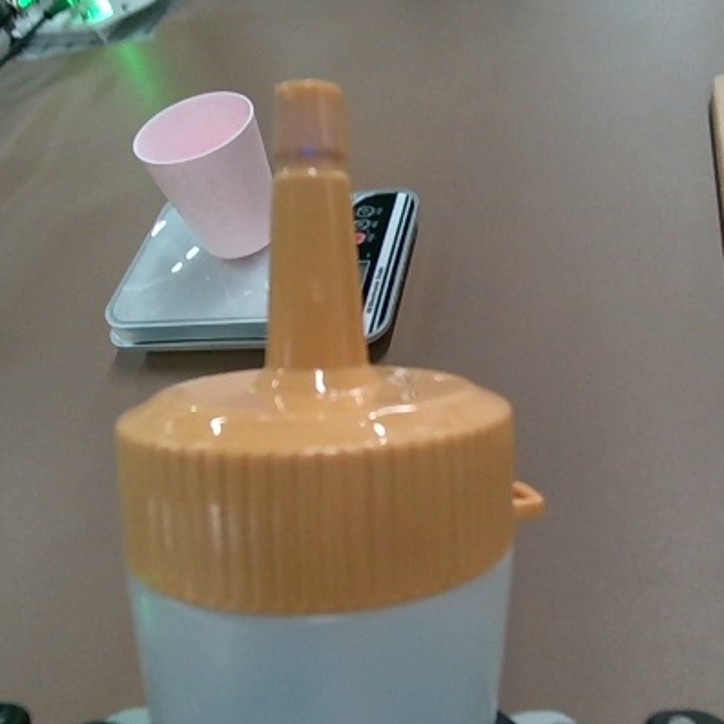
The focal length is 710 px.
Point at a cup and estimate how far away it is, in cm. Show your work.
Location: (186, 137)
Opposite edges: (185, 100), (228, 258)
Size in pixels = √((228 - 185)² + (258 - 100)²) = 164 px
Physical size ≈ 10.1 cm
Distance from the camera = focal length × physical size / size in pixels = 710 × 10.1 / 164 = 43.7 cm
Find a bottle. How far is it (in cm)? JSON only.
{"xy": [323, 504], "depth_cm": 8.6}
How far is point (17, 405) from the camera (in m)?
0.494
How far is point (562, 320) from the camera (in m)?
0.427
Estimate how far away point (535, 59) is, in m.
0.610
